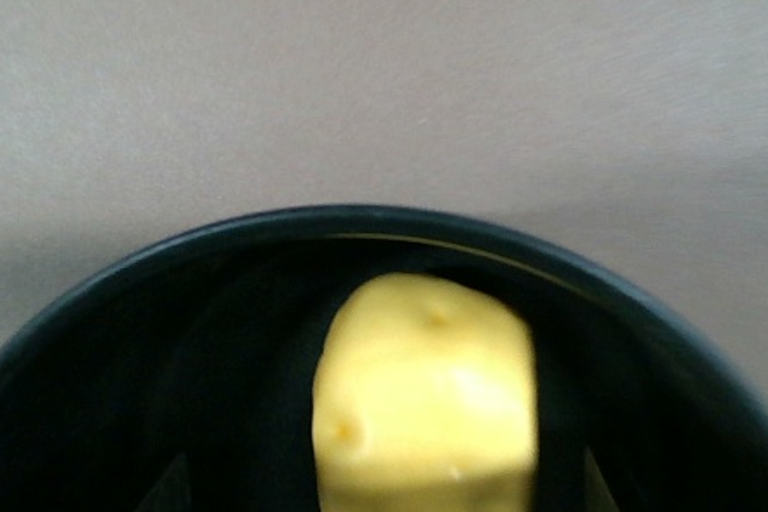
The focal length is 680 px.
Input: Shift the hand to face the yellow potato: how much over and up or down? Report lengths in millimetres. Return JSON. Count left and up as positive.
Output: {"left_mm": -9, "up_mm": 12}
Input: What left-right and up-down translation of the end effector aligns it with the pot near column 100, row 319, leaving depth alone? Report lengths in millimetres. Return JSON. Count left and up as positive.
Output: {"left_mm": 69, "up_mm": 35}
